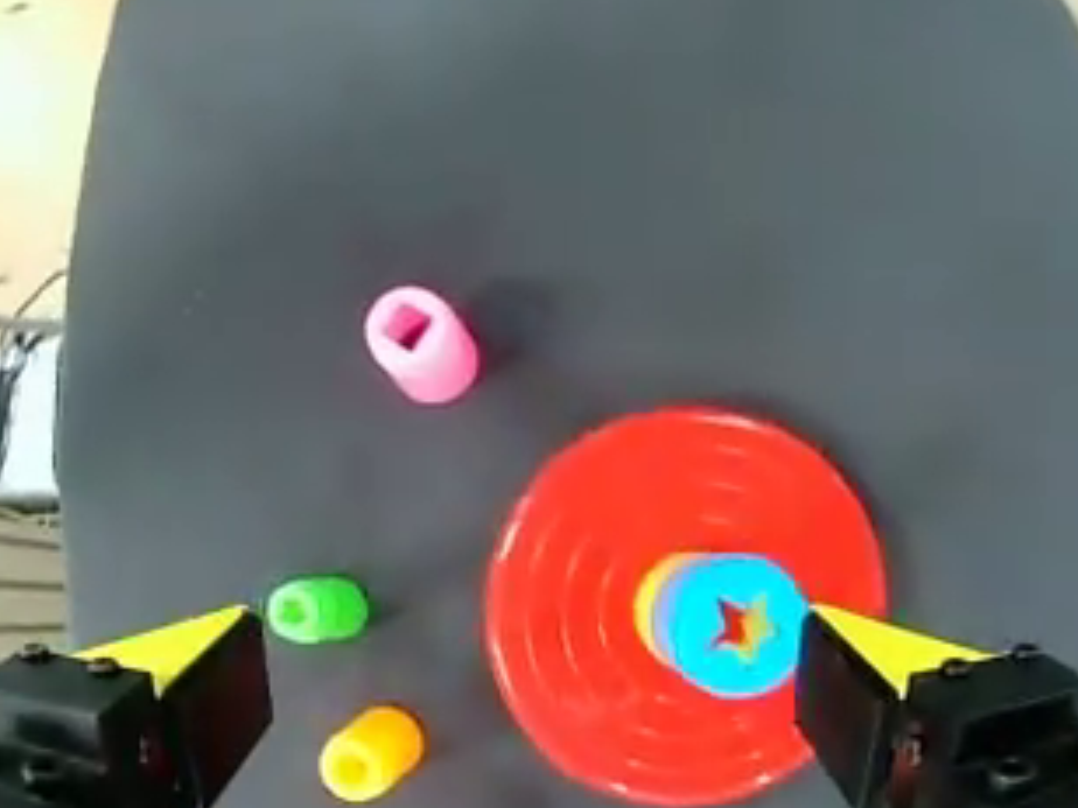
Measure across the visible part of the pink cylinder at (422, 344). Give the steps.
Actual size ≈ 3.5 cm
Endpoints: (391, 373), (456, 315)
Size in the image = √((456 − 391)² + (373 − 315)²) = 87 px
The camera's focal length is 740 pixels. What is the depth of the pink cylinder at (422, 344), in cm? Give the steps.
Depth = focal length × actual size / size in the image = 740 × 3.5 / 87 = 29.8 cm
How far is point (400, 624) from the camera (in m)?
0.310
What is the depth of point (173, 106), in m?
0.402
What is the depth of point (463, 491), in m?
0.325
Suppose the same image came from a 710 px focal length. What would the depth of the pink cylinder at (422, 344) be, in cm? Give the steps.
Depth = focal length × actual size / size in the image = 710 × 3.5 / 87 = 28.6 cm
